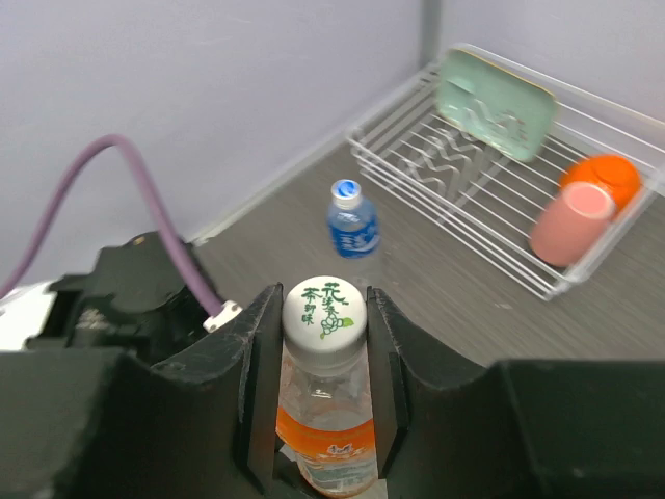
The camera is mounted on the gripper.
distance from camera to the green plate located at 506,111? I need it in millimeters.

671 millimeters.

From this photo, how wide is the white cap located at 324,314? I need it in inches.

1 inch.

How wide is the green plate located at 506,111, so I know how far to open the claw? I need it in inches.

5 inches.

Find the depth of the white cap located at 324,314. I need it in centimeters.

13 centimeters.

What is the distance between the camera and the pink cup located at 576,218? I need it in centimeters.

51 centimeters.

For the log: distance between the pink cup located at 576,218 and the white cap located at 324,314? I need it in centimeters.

49 centimeters.

